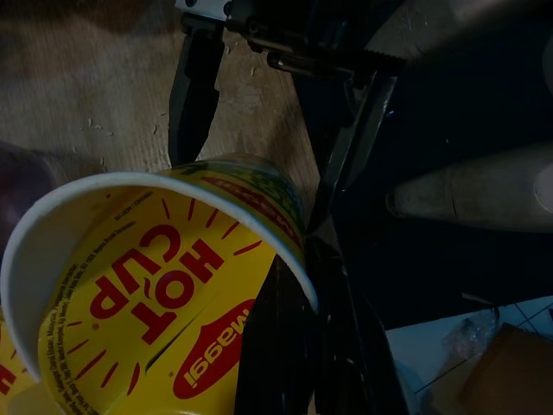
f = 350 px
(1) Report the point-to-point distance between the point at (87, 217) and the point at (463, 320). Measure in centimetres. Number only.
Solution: 94.9
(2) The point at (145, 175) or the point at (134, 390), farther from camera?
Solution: point at (134, 390)
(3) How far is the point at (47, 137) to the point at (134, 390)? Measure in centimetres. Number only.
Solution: 26.0
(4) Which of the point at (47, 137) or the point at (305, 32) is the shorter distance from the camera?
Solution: point at (305, 32)
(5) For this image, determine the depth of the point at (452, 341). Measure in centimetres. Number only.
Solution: 84.8
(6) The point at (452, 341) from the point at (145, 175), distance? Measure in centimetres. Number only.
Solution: 96.8
